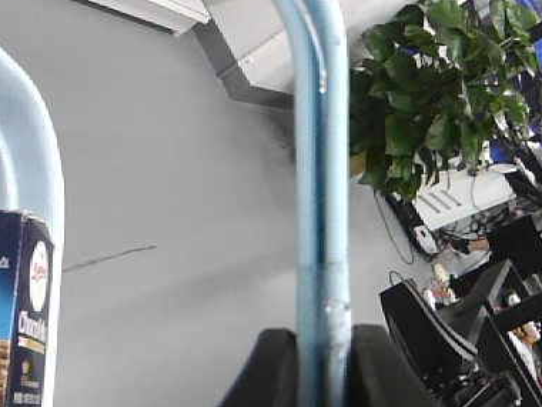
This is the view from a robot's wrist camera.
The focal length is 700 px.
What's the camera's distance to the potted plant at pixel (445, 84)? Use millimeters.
3082 mm.
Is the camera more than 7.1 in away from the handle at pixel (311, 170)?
No.
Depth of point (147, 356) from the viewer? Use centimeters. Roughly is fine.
178 cm.
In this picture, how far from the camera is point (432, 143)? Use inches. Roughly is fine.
116 in.
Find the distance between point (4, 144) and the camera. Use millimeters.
265 mm.
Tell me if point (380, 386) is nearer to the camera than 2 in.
No.
